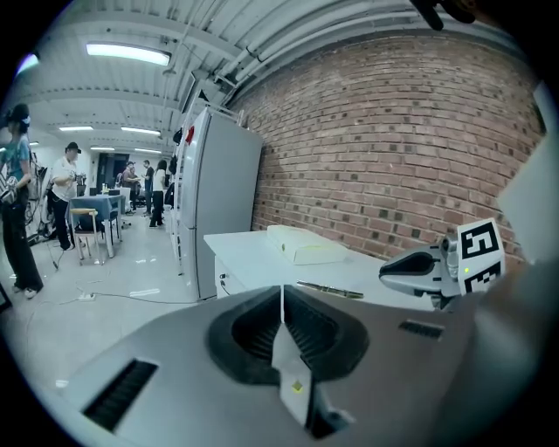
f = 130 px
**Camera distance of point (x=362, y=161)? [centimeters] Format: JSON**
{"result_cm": 63.4}

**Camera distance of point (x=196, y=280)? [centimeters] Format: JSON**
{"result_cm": 89.9}

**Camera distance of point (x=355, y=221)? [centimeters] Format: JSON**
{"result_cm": 68.5}

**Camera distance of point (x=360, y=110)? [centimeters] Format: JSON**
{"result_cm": 59.4}

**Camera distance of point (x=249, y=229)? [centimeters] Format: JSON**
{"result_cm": 122.8}

